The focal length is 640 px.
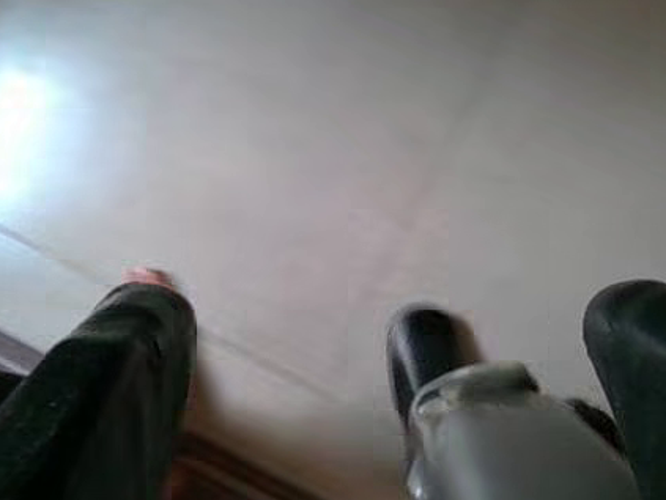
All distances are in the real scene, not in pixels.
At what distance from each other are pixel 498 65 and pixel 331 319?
0.29m

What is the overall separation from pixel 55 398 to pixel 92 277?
61.1 centimetres

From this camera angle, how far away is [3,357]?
2.183 feet

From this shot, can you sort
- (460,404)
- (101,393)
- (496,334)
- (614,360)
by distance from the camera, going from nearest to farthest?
(101,393) → (614,360) → (460,404) → (496,334)

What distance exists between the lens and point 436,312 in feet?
1.96

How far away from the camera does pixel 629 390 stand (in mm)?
87

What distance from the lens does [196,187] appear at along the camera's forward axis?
2.036 feet

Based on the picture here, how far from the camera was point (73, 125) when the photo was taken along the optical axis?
2.106 ft

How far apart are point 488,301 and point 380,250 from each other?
11.3 centimetres

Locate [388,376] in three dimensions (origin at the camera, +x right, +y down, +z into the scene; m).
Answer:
(0.054, 0.122, 0.606)

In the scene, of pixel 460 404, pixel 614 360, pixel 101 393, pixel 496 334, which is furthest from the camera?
pixel 496 334

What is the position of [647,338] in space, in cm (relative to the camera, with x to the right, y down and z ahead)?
(4.2, 1.2, 8.2)

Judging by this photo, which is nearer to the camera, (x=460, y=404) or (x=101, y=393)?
(x=101, y=393)

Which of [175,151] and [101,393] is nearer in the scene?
[101,393]

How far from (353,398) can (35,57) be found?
0.47 meters

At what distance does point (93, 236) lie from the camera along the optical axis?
0.64 m

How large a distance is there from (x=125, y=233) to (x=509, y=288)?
0.38 meters

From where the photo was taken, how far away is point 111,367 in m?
0.07

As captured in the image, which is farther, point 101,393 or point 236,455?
point 236,455

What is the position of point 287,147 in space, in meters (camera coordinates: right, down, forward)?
(-0.043, -0.097, 0.611)

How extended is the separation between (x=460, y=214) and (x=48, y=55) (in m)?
0.44

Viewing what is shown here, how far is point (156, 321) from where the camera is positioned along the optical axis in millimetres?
84

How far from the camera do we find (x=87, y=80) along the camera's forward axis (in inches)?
25.20
